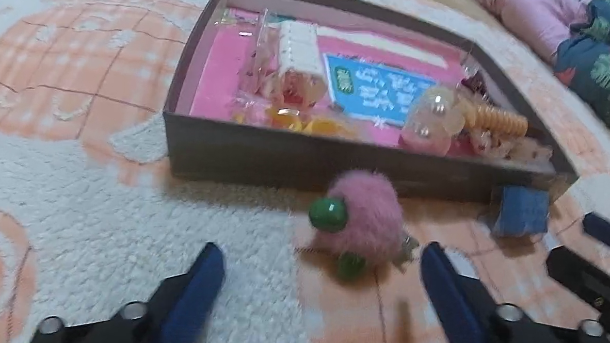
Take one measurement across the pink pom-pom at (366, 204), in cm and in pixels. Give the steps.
True size ≈ 3.4 cm
Edges: (354, 253), (375, 173)
Size in the image = √((375 − 354)² + (253 − 173)²) = 83 px
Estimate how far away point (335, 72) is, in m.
0.249
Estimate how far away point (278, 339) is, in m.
0.105
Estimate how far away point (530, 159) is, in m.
0.215
